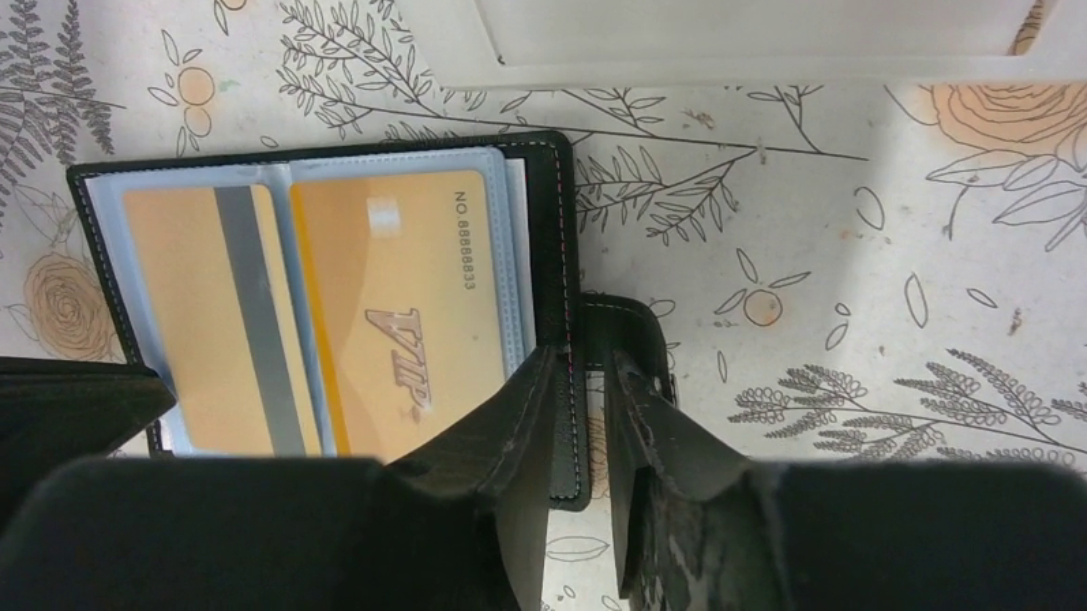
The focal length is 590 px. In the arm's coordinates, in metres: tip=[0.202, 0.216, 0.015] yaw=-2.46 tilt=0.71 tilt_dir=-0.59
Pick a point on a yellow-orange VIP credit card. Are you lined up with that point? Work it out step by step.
Yellow-orange VIP credit card: at (390, 228)
Going straight down, the gripper lands at: (581, 359)
Error right in the picture ≈ -0.049 m
Error up in the picture ≈ 0.033 m
Picture right, in the arm's axes = (cos(yaw), sin(yaw)) = (cos(-2.46), sin(-2.46)) = (-0.777, -0.630)
Picture up, in the arm's axes = (-sin(yaw), cos(yaw)) = (0.630, -0.777)
Move = error right × picture right + error up × picture up = -0.049 × (-0.777, -0.630) + 0.033 × (0.630, -0.777) = (0.059, 0.005) m
Goal = tip + move = (0.202, 0.216) + (0.059, 0.005) = (0.261, 0.221) m
Length of the move = √(0.059² + 0.005²) = 0.059 m
Lined up (within 0.02 m)? 0.059 ≥ 0.02, so no
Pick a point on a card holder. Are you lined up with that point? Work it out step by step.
Card holder: at (539, 150)
Going straight down, the gripper lands at: (581, 359)
Error right in the picture ≈ -0.009 m
Error up in the picture ≈ 0.052 m
Picture right, in the arm's axes = (cos(yaw), sin(yaw)) = (cos(-2.46), sin(-2.46)) = (-0.777, -0.630)
Picture up, in the arm's axes = (-sin(yaw), cos(yaw)) = (0.630, -0.777)
Move = error right × picture right + error up × picture up = -0.009 × (-0.777, -0.630) + 0.052 × (0.630, -0.777) = (0.040, -0.035) m
Goal = tip + move = (0.202, 0.216) + (0.040, -0.035) = (0.242, 0.181) m
Length of the move = √(0.040² + (-0.035)²) = 0.053 m
Lined up (within 0.02 m)? 0.053 ≥ 0.02, so no
